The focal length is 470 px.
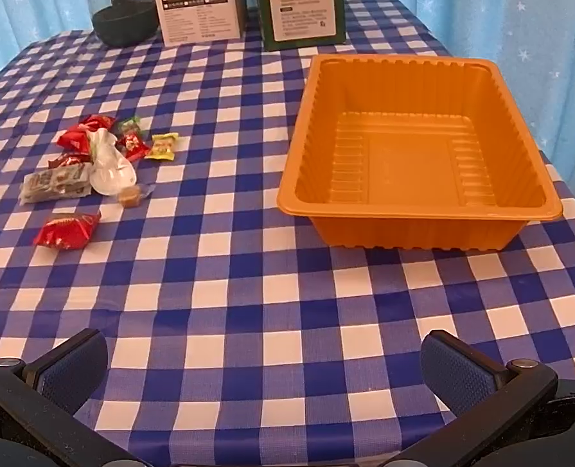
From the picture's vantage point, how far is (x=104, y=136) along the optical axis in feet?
1.724

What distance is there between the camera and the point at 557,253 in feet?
1.212

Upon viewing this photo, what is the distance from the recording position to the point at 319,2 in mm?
647

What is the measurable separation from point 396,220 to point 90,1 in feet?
2.333

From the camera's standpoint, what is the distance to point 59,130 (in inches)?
23.16

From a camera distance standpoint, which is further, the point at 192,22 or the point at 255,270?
the point at 192,22

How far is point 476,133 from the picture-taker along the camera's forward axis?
50.1 cm

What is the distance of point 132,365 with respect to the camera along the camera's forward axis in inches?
12.98

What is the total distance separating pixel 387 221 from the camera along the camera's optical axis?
35.5 centimetres

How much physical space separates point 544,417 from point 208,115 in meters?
0.547

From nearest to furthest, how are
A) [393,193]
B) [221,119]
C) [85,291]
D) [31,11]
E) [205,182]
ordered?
[85,291]
[393,193]
[205,182]
[221,119]
[31,11]

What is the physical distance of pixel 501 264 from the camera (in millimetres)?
369

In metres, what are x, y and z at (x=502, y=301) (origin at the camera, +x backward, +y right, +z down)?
(-0.343, 0.165, 0.053)

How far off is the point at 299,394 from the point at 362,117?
34.2 centimetres

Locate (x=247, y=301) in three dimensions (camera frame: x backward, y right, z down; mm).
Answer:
(-367, -30, 52)

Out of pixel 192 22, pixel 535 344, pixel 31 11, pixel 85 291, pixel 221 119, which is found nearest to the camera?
pixel 535 344

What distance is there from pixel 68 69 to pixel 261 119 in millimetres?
419

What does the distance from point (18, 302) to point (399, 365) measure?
32.1cm

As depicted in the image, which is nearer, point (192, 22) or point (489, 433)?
point (489, 433)

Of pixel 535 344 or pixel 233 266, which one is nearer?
pixel 535 344

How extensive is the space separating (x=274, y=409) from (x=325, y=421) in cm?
3.5

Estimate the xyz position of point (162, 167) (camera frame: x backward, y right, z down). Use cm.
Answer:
(-50.5, -13.5, -7.1)

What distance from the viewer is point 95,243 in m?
0.426
